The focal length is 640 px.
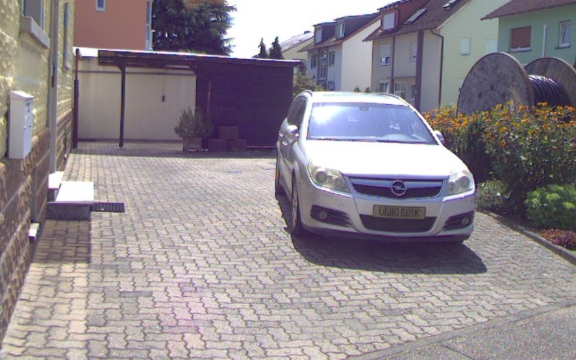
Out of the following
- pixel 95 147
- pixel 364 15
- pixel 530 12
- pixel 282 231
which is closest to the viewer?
pixel 282 231

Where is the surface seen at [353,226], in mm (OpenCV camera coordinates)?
(579, 397, 5976)

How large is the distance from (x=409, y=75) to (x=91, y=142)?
35286mm

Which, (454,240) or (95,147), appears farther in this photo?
(95,147)

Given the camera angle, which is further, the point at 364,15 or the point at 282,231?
the point at 364,15

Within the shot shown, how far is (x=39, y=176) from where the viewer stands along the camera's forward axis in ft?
21.1

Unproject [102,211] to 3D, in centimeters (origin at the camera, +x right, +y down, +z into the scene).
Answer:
(-205, 34, 691)

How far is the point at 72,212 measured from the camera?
6726mm

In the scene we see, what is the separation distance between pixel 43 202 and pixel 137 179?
3165 millimetres

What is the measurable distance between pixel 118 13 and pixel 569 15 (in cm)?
2178

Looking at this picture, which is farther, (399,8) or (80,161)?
(399,8)

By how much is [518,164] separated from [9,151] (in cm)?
651

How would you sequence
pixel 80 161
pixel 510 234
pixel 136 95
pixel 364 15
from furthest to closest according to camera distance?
pixel 364 15
pixel 136 95
pixel 80 161
pixel 510 234

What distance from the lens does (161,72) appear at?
60.4ft

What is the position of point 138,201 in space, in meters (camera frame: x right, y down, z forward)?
(-1.85, 0.26, 7.77)

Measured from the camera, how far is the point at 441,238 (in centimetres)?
668

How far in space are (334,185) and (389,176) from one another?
20.2 inches

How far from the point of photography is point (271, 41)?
71.1m

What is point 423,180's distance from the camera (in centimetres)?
599

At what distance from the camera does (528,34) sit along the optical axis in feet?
114

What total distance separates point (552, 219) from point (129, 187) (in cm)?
538

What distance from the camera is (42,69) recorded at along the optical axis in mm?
6572

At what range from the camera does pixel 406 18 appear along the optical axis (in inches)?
1914
